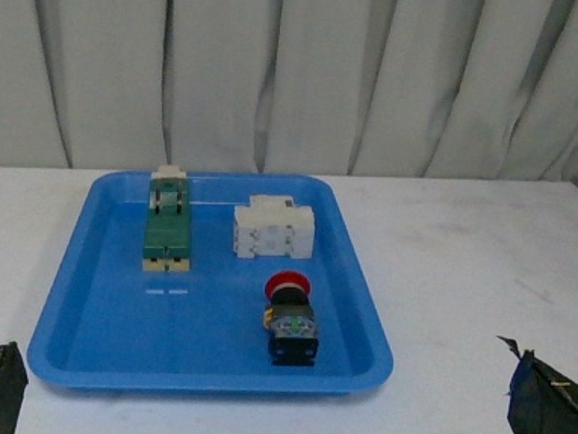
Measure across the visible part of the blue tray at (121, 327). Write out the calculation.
True span: about 26.3 cm
Edge pixels: (54, 280), (365, 285)
Span in the image = sqrt((365 - 54)^2 + (285 - 280)^2) = 311 px
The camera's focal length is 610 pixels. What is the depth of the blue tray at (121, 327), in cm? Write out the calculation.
Depth = focal length * true span / span in the image = 610 * 26.3 / 311 = 51.6 cm
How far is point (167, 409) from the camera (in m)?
0.431
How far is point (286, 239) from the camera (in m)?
0.584
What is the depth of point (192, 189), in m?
0.681
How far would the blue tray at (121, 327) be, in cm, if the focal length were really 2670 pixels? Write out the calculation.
Depth = focal length * true span / span in the image = 2670 * 26.3 / 311 = 225.8 cm
